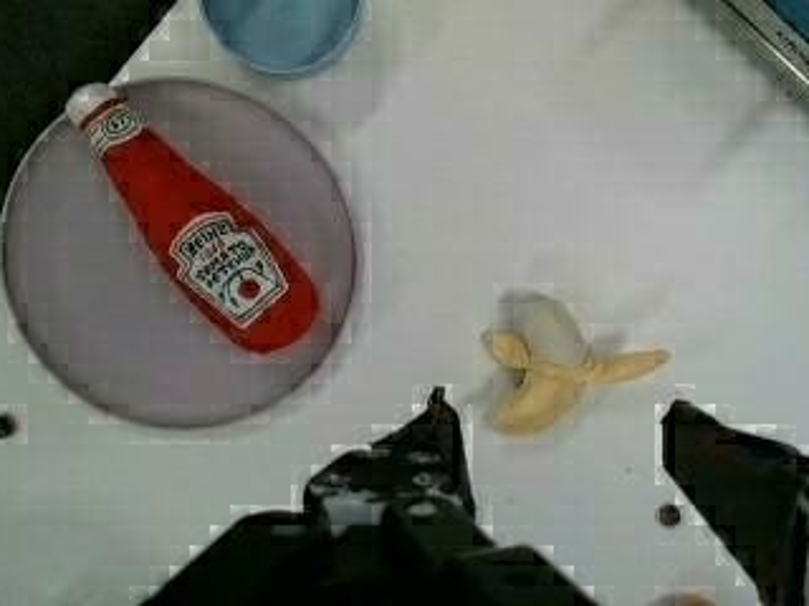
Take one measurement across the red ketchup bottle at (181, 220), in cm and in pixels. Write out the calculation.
True size: about 6.1 cm
Edge pixels: (152, 250), (216, 186)
Apparent size = sqrt((216 - 152)^2 + (250 - 186)^2) = 91 px
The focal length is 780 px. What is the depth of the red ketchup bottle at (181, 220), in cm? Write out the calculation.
Distance from the camera = focal length * true size / apparent size = 780 * 6.1 / 91 = 52.3 cm
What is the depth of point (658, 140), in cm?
58.1
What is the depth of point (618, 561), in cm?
57.7
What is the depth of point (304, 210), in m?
0.575
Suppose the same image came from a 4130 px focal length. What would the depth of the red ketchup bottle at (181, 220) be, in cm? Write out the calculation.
Distance from the camera = focal length * true size / apparent size = 4130 * 6.1 / 91 = 276.8 cm
